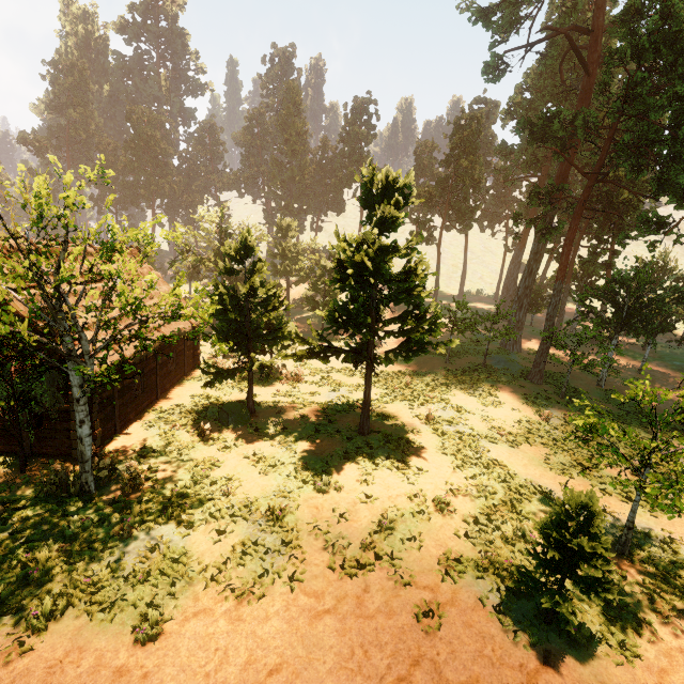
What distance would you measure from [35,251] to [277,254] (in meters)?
42.5

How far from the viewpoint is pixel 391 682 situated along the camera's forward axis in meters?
7.07

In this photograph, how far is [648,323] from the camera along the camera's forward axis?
2280cm

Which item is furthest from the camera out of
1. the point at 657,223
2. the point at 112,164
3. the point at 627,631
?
the point at 112,164

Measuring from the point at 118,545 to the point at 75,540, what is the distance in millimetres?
1225

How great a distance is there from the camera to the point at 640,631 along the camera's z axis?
832 cm

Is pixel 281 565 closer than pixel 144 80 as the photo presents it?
Yes

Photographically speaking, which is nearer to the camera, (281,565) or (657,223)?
(281,565)

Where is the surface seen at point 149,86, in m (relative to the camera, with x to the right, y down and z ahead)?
(-40.97, -54.36, 72.62)

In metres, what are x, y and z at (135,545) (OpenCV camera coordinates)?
(-5.93, 5.84, 9.81)

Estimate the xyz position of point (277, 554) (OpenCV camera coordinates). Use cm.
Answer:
(-187, 614, 991)

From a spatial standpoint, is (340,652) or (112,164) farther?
(112,164)

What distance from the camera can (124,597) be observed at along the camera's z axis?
27.4ft

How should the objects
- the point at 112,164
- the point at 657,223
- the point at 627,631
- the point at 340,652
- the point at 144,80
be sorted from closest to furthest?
the point at 340,652 < the point at 627,631 < the point at 657,223 < the point at 112,164 < the point at 144,80

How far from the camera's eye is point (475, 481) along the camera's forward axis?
523 inches

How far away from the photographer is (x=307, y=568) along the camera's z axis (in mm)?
9562

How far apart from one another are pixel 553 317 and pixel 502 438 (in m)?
12.6

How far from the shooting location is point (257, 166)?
212 ft

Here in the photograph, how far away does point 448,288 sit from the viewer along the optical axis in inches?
2601

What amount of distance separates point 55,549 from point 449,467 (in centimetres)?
1313

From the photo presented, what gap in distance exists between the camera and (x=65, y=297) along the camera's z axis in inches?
362

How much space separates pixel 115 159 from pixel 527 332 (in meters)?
73.9

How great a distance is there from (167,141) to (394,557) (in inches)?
3062
